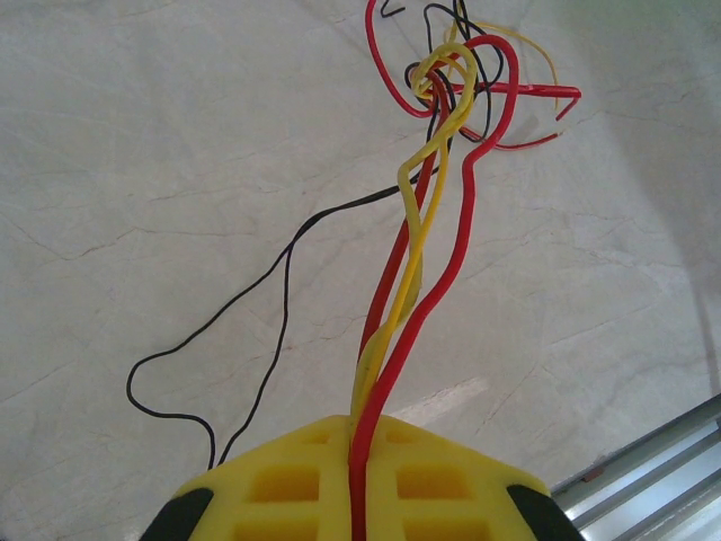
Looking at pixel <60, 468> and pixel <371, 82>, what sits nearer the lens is pixel <60, 468>.
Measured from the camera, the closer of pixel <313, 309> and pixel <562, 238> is pixel <313, 309>.
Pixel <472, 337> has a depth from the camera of 28.7 centimeters.
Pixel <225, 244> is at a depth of 24.1 centimeters.
